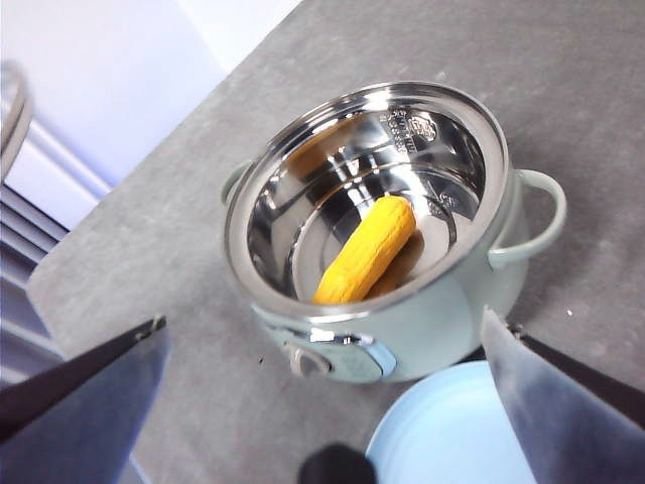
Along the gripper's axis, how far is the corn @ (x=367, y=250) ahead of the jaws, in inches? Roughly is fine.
9 in

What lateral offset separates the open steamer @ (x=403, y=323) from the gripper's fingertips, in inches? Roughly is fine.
right by 2 in

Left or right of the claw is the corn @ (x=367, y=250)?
right

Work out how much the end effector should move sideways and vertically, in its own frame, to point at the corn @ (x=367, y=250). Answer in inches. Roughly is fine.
right by 1 in / down by 3 in

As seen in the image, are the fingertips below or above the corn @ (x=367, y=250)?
below

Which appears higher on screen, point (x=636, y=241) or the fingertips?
point (x=636, y=241)

